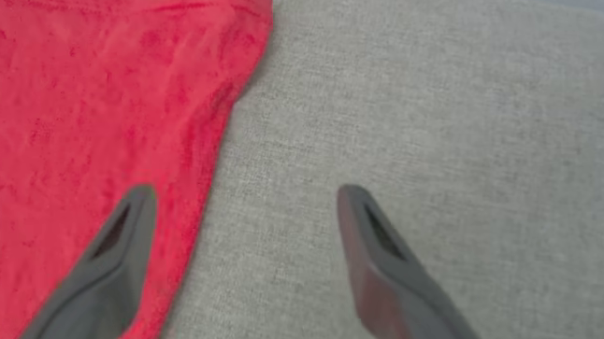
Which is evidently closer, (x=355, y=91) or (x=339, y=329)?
(x=339, y=329)

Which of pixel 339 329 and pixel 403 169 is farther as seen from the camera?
pixel 403 169

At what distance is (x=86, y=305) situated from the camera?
0.070m

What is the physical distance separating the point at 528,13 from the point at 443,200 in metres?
0.118

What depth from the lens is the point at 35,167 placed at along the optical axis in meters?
0.216

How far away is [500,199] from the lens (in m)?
0.215

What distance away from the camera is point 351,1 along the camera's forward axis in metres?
0.257

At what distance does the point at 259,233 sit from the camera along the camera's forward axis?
8.12 inches

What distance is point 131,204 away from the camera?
0.305 feet

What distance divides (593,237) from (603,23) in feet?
0.387

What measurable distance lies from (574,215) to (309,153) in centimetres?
11.9

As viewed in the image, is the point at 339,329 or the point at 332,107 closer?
the point at 339,329

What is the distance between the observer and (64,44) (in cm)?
24.5

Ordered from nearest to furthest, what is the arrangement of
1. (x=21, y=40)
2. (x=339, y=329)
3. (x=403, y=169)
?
(x=339, y=329) → (x=403, y=169) → (x=21, y=40)

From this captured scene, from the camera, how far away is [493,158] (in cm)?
22.2

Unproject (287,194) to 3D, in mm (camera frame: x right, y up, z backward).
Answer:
(-7, -12, -213)

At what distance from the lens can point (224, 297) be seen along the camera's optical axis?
0.645 feet

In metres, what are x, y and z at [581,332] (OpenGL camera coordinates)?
(0.112, -0.066, -0.196)

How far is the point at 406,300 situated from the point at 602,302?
0.533 feet

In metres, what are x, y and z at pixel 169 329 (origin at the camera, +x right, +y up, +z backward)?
(-0.058, -0.070, -0.192)

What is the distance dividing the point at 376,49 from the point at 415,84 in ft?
0.092

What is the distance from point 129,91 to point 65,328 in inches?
7.45

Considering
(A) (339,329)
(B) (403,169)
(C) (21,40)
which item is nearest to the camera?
(A) (339,329)
